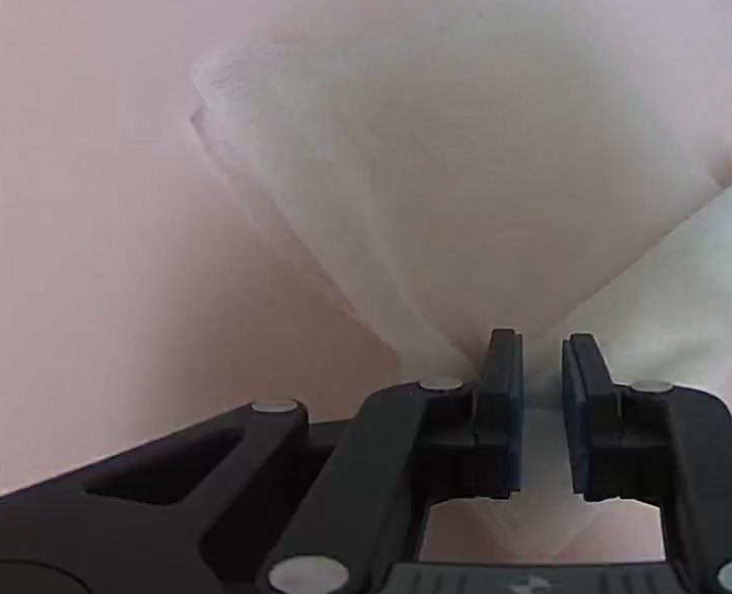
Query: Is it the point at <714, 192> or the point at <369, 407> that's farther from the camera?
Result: Looks like the point at <714, 192>.
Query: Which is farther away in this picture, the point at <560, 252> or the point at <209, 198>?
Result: The point at <560, 252> sits farther back.
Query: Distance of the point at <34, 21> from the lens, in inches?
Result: It's roughly 6.9 in from the lens.
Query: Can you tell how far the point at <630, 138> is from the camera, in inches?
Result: It's roughly 9.5 in from the lens.
